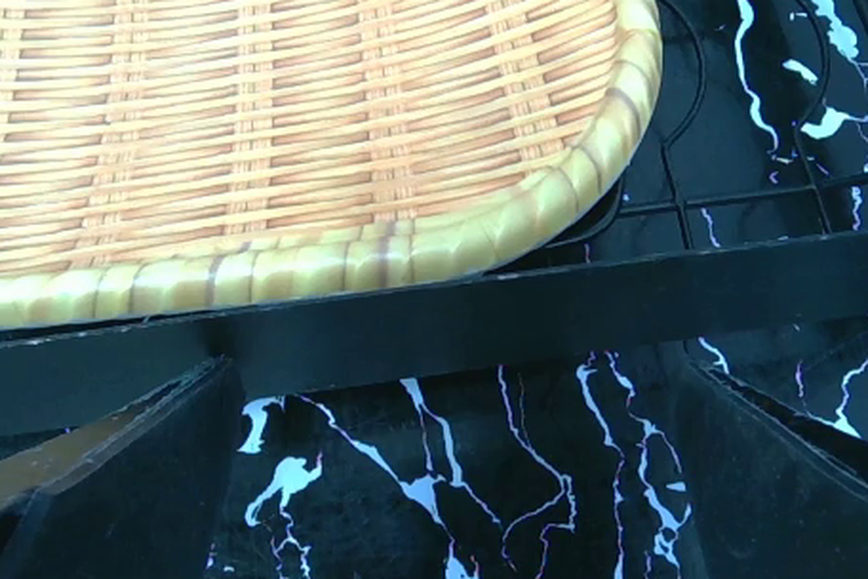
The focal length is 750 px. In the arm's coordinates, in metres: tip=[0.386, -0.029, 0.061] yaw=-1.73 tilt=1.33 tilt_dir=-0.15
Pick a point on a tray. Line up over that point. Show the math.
Tray: at (206, 61)
Spot straight below the gripper: (465, 438)
Error right in the image ≈ -0.061 m
Error up in the image ≈ 0.081 m
Image right, in the arm's axes = (cos(yaw), sin(yaw)) = (cos(-1.73), sin(-1.73)) = (-0.159, -0.987)
Image up, in the arm's axes = (-sin(yaw), cos(yaw)) = (0.987, -0.159)
Move = error right · image right + error up · image up = -0.061 · (-0.159, -0.987) + 0.081 · (0.987, -0.159) = (0.090, 0.047) m
Target = tip + move = (0.386, -0.029) + (0.090, 0.047) = (0.476, 0.018) m
Distance to move = √(0.090² + 0.047²) = 0.102 m
Lined up already (within 0.02 m)? 0.102 ≥ 0.02, so no
